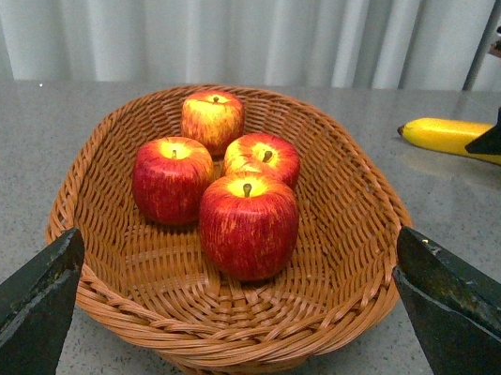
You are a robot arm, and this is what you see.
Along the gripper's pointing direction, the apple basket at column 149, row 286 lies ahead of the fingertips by one hundred two millimetres.
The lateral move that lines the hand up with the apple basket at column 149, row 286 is forty-four millimetres to the left.
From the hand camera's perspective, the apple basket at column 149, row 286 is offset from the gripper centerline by one hundred thirty-nine millimetres down.
